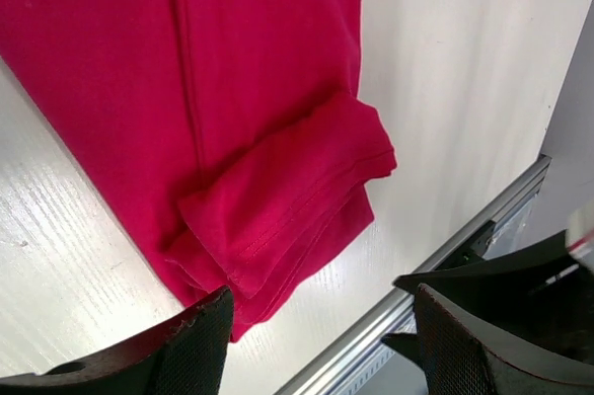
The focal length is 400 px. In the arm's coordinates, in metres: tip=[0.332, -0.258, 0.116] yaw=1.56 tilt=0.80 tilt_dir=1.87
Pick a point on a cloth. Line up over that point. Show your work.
Cloth: at (209, 114)
Spot straight below the gripper: (199, 199)
Gap right in the image ≈ 0.019 m
Gap up in the image ≈ 0.035 m
Image right, in the arm's axes = (cos(yaw), sin(yaw)) = (cos(1.56), sin(1.56)) = (0.011, 1.000)
Image up, in the arm's axes = (-sin(yaw), cos(yaw)) = (-1.000, 0.011)
Move = gap right · image right + gap up · image up = 0.019 · (0.011, 1.000) + 0.035 · (-1.000, 0.011) = (-0.035, 0.019) m
Goal = tip + move = (0.332, -0.258) + (-0.035, 0.019) = (0.297, -0.239) m
Length of the move = √((-0.035)² + 0.019²) = 0.040 m
Lined up before the move (within 0.02 m)? 0.040 ≥ 0.02, so no
